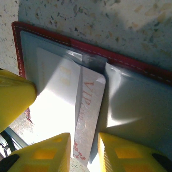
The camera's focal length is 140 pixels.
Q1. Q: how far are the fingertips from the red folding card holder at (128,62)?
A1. 2.3 inches, roughly.

